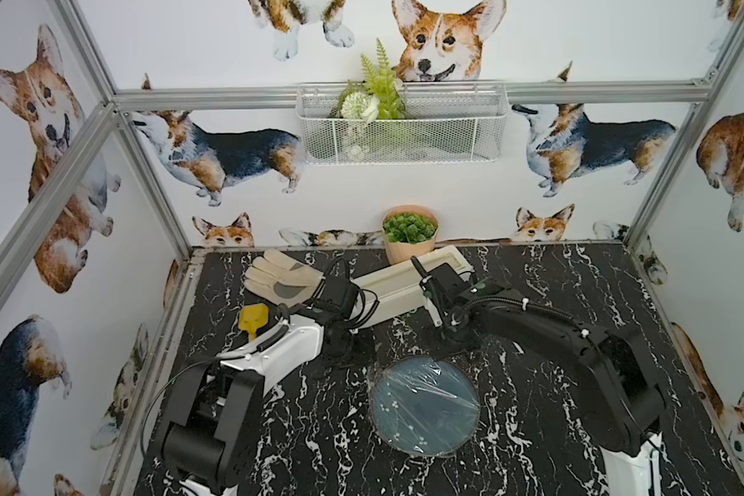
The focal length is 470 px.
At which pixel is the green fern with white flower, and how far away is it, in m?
(374, 95), 0.835 m
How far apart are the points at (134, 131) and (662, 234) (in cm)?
125.2
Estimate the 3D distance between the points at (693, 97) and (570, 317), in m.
0.66
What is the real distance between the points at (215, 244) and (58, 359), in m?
0.54
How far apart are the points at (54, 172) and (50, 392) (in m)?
0.36
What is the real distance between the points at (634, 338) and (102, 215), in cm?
94.0
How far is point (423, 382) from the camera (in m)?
0.97
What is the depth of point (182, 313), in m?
1.13
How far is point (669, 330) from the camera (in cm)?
113.1
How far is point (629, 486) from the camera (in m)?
0.60
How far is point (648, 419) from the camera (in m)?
0.56
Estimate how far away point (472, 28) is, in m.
0.88
